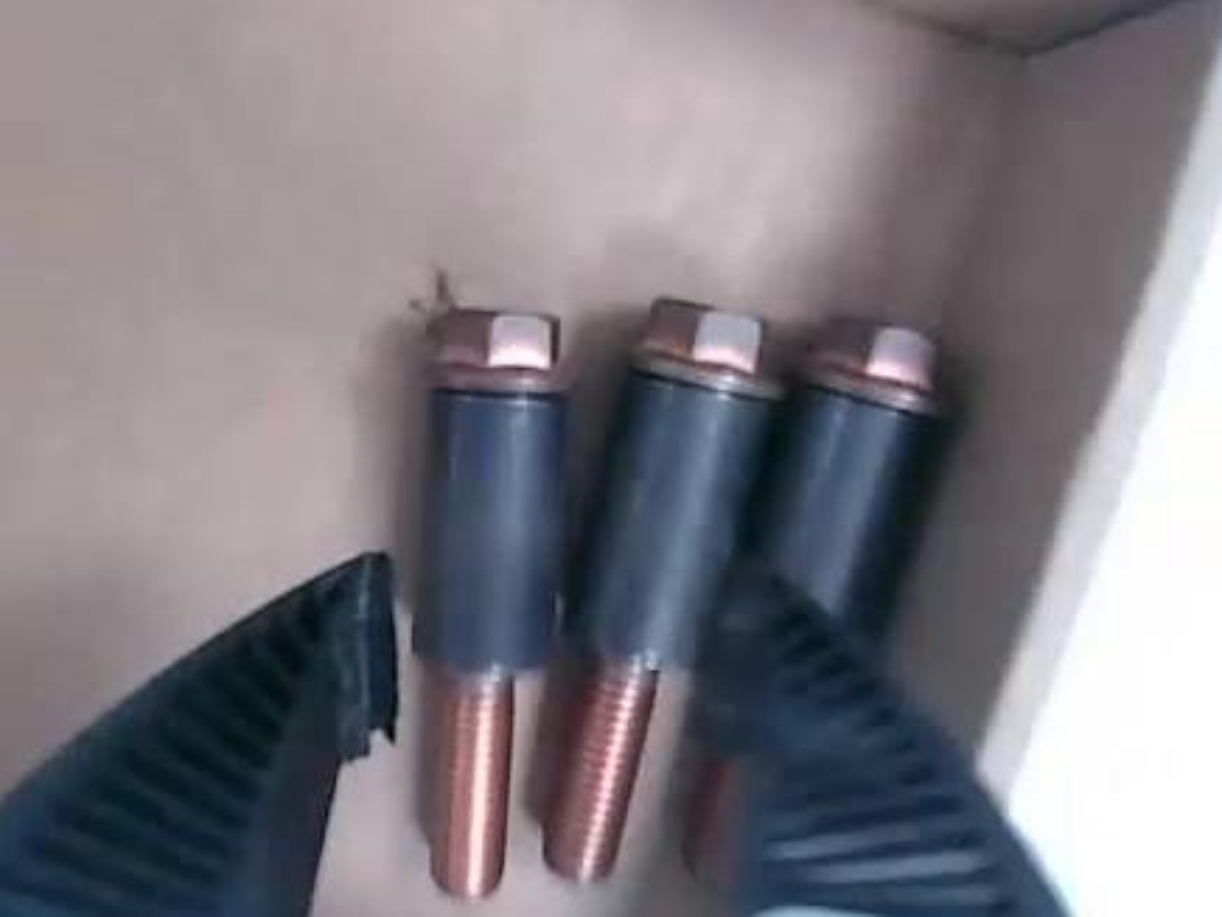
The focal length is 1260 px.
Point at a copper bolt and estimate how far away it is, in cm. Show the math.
Pixel: (469, 825)
Edge pixels: (469, 898), (474, 677)
Apparent size = √((474 − 469)² + (898 − 677)²) = 221 px
True size ≈ 2.9 cm
Distance = focal length × true size / apparent size = 1260 × 2.9 / 221 = 16.5 cm
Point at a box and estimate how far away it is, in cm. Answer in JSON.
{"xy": [91, 68], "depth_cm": 16.3}
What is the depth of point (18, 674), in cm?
16.7
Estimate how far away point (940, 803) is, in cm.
9.4
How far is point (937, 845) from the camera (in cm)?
9.0
